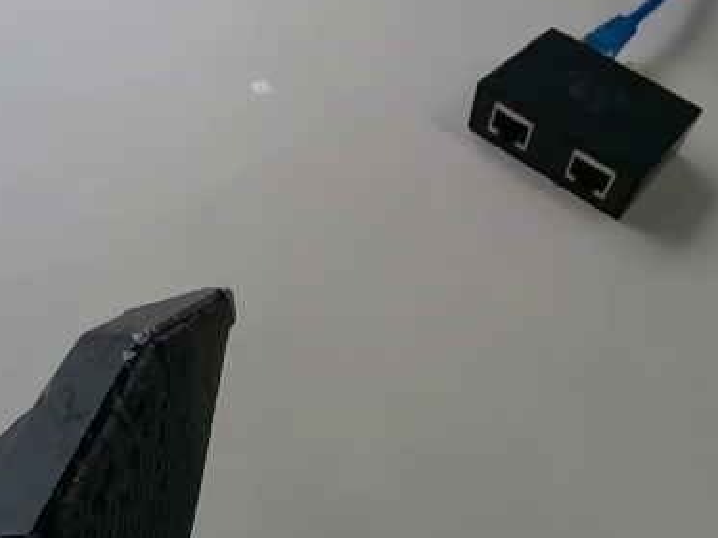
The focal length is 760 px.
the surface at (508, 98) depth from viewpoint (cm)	21.4
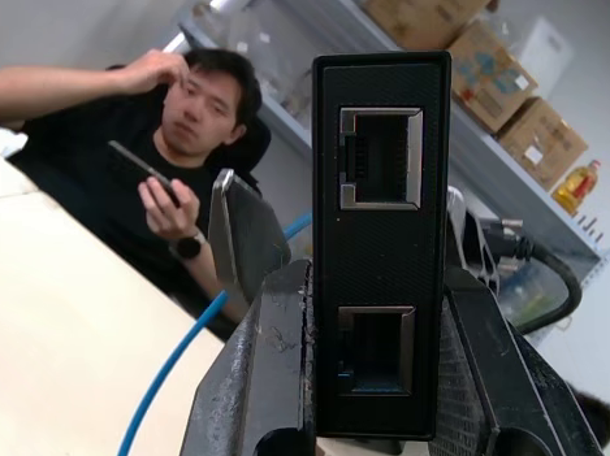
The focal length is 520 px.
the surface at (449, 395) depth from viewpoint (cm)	7.2
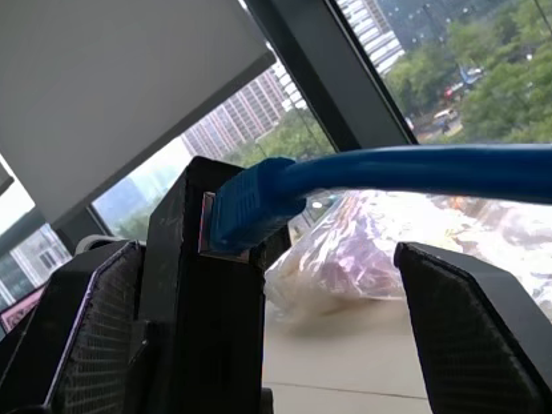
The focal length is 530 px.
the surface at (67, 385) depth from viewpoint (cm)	6.1
